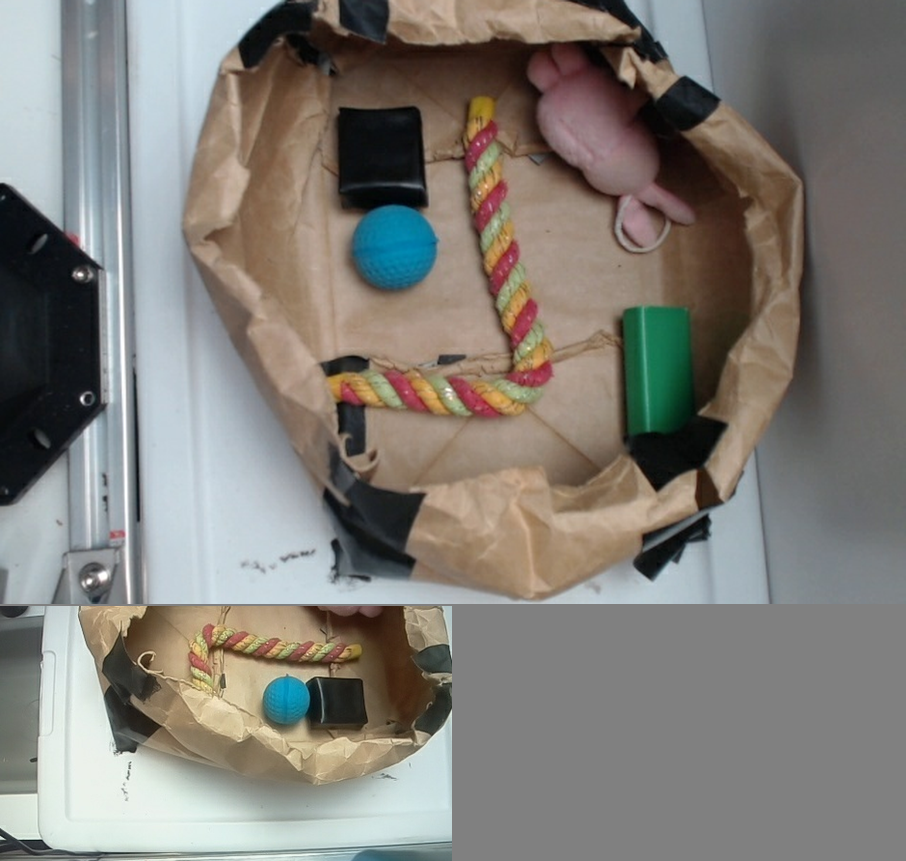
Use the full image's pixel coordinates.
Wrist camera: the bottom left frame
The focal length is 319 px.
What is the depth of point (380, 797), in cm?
28.2
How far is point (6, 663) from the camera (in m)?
0.30
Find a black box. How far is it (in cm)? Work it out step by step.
Location: (337, 701)
Endpoints: (309, 703), (364, 703)
Size in the image = 364 - 309 = 55 px
True size ≈ 4.8 cm
Depth = focal length · true size / size in the image = 319 · 4.8 / 55 = 27.8 cm
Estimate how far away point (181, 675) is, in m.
0.30
